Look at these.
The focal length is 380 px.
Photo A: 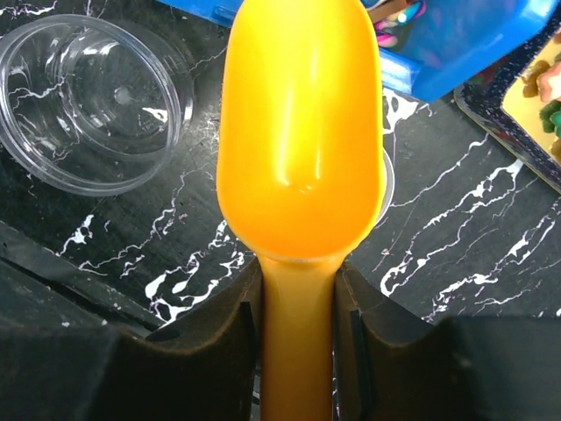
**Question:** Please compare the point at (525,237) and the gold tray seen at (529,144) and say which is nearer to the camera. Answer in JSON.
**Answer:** {"estimate": "gold tray seen at (529,144)"}

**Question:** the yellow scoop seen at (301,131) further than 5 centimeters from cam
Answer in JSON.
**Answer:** {"estimate": true}

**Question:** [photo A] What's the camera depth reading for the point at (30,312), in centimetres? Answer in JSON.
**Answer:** {"estimate_cm": 30.6}

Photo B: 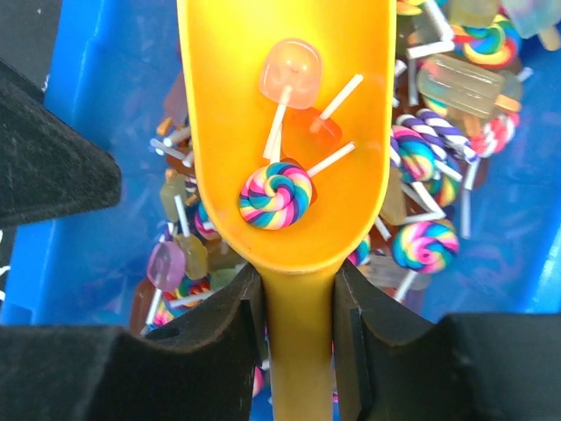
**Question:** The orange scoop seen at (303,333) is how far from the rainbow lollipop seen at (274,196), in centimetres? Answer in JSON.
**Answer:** {"estimate_cm": 4.6}

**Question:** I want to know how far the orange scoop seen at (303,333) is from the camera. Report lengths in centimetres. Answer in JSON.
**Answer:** {"estimate_cm": 12.2}

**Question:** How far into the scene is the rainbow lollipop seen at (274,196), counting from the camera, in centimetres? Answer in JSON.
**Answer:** {"estimate_cm": 12.8}

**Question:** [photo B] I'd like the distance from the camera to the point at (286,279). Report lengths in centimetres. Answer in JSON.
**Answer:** {"estimate_cm": 11.7}

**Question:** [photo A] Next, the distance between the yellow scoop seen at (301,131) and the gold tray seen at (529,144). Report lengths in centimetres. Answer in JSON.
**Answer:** {"estimate_cm": 15.0}

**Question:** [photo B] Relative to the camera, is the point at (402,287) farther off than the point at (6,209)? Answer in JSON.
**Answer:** {"estimate": true}

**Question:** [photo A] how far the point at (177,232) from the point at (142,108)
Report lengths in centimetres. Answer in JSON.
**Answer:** {"estimate_cm": 8.8}

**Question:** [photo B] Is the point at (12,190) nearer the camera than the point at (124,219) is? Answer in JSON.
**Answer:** {"estimate": true}

